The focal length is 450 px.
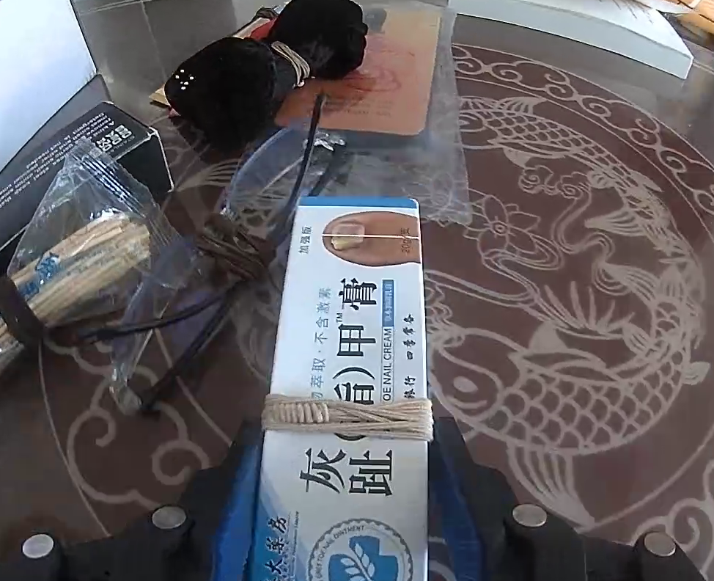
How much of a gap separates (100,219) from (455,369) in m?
0.13

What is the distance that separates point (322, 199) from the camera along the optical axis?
5.75 inches

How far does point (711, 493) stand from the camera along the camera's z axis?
0.352ft

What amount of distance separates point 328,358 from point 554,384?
76mm

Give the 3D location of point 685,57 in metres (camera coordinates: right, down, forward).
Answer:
(0.262, -0.189, 0.253)

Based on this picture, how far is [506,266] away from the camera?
16.2cm

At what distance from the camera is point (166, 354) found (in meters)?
0.14

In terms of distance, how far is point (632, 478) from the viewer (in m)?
0.12

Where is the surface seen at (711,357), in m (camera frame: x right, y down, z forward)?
(0.140, 0.024, 0.136)

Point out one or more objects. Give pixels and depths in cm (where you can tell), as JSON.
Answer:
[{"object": "swabs", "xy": [70, 276], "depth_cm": 13.2}, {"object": "glass-topped table", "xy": [630, 289]}, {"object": "red packet", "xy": [374, 76], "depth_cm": 21.9}]

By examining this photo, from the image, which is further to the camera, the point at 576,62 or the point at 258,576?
the point at 576,62

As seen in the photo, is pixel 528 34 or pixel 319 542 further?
pixel 528 34

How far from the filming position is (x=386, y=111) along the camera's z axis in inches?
7.86

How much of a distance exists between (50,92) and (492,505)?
343 mm

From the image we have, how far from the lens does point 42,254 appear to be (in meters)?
0.13

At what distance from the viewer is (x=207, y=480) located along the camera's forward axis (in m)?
0.09

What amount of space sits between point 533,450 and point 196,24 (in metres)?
0.39

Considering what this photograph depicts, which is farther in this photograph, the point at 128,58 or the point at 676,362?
the point at 128,58
